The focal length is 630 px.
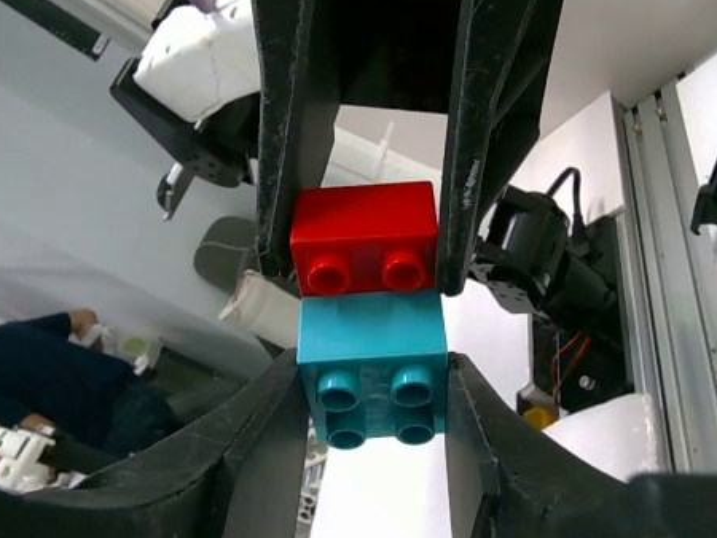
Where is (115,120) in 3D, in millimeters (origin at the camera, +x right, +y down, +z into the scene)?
(-1086, -667, 2886)

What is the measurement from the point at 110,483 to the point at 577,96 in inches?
29.79

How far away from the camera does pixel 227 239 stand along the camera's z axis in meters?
2.952

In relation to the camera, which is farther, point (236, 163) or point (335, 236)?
point (236, 163)

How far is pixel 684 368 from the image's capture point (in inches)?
18.36

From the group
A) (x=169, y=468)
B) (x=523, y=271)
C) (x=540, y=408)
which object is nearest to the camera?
(x=169, y=468)

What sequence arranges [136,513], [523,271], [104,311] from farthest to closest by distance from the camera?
[104,311] > [523,271] > [136,513]

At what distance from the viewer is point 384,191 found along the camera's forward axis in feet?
0.463

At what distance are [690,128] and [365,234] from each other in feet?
1.857

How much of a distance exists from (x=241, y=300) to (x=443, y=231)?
834mm

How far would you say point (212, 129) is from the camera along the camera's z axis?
0.481 metres

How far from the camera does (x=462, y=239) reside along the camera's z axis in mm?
129

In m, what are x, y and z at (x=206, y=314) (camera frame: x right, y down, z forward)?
(-0.691, 0.209, 2.906)

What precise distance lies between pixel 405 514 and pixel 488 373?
175 millimetres

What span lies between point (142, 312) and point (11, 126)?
940 millimetres

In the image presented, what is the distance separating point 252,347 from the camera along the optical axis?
9.890ft

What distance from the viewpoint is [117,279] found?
108.92 inches

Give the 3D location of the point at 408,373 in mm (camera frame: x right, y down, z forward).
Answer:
(11, 22, 133)

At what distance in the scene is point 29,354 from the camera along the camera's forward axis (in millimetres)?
2206

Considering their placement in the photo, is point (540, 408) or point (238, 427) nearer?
point (238, 427)

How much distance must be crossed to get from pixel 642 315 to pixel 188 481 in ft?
1.697

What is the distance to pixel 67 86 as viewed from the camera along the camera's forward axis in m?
2.810

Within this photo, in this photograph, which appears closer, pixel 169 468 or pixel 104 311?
pixel 169 468
